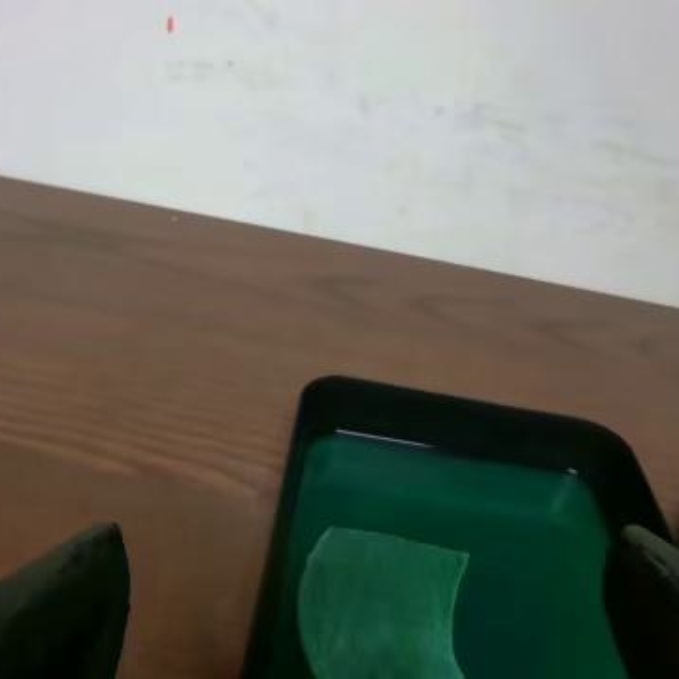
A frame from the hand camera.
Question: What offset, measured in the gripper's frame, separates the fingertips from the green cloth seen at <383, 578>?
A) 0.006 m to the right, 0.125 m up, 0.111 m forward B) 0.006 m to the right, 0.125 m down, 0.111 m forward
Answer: B)

